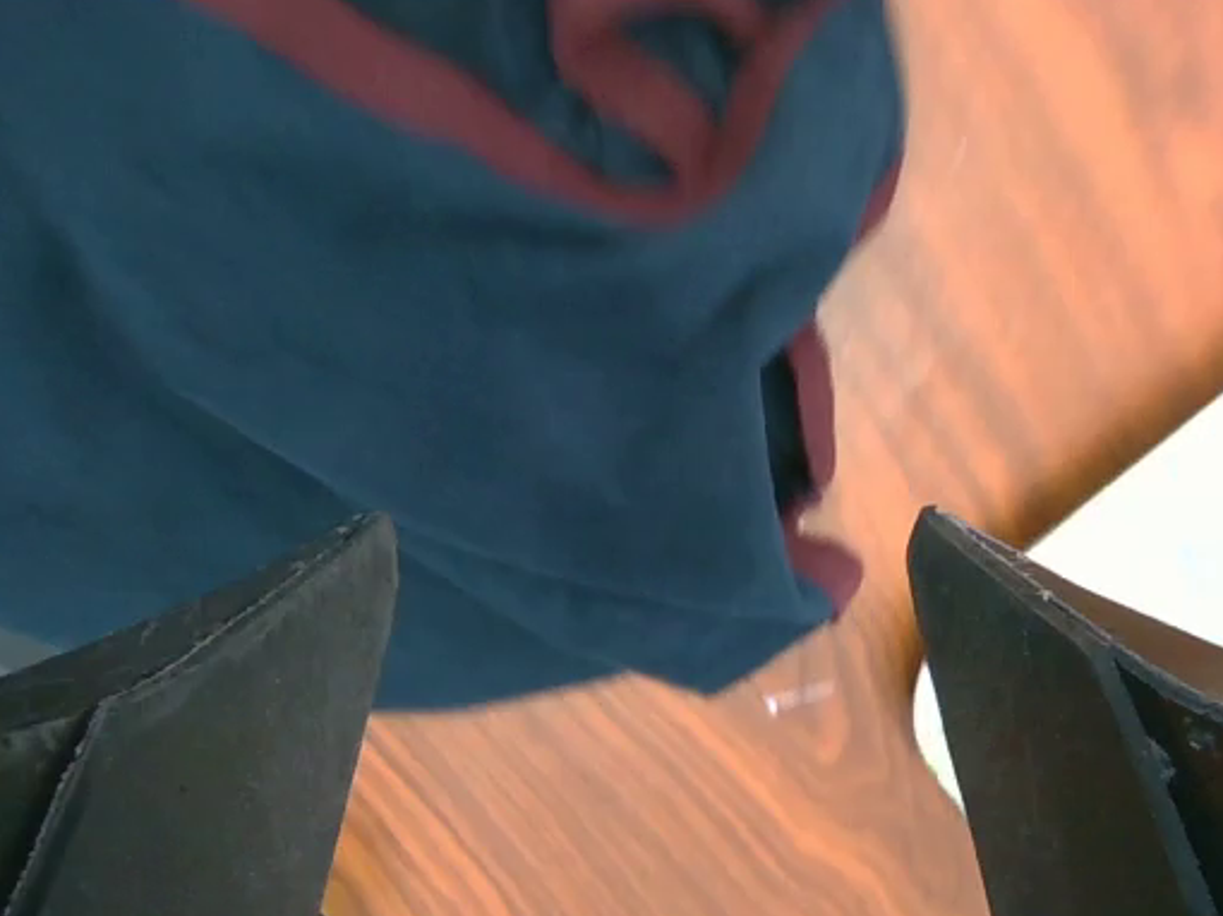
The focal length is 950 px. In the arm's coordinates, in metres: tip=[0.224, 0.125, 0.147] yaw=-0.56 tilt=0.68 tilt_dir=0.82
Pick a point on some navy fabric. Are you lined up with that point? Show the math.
Navy fabric: at (205, 310)
Where the gripper would land if it went straight down: (605, 428)
Gap right in the image ≈ -0.085 m
Gap up in the image ≈ 0.030 m
Image right, in the arm's axes = (cos(yaw), sin(yaw)) = (cos(-0.56), sin(-0.56)) = (0.847, -0.531)
Image up, in the arm's axes = (-sin(yaw), cos(yaw)) = (0.531, 0.847)
Move = gap right × image right + gap up × image up = -0.085 × (0.847, -0.531) + 0.030 × (0.531, 0.847) = (-0.056, 0.071) m
New position = tip + move = (0.224, 0.125) + (-0.056, 0.071) = (0.168, 0.196) m
Length of the move = √((-0.056)² + 0.071²) = 0.090 m
Lined up (within 0.02 m)? 0.090 ≥ 0.02, so no
